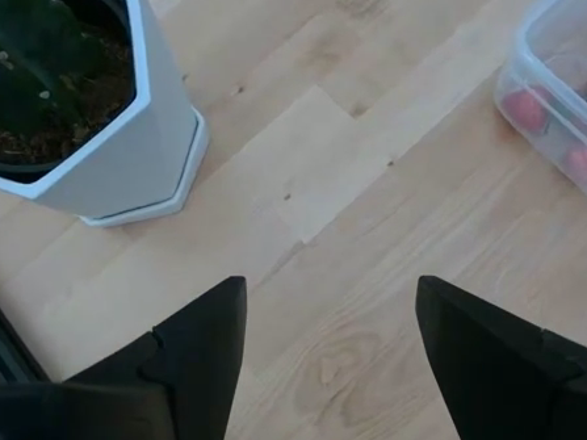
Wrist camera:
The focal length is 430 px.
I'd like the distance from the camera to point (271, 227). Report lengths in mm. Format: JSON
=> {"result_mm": 330}
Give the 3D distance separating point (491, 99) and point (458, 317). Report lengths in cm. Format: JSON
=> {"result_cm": 30.8}
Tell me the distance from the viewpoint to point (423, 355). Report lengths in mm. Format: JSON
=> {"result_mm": 302}
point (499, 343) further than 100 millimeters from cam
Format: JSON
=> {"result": false}
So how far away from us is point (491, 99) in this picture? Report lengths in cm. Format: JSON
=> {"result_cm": 33.9}
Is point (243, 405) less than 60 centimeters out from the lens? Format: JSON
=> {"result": true}
